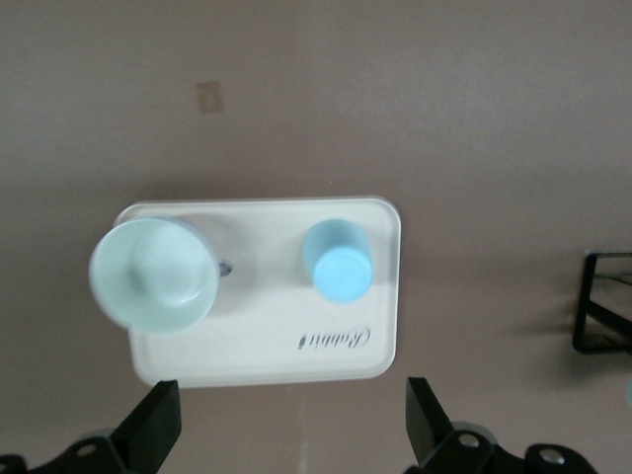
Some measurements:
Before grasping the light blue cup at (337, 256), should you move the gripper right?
Yes
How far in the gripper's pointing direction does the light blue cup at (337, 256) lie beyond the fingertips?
18.0 centimeters
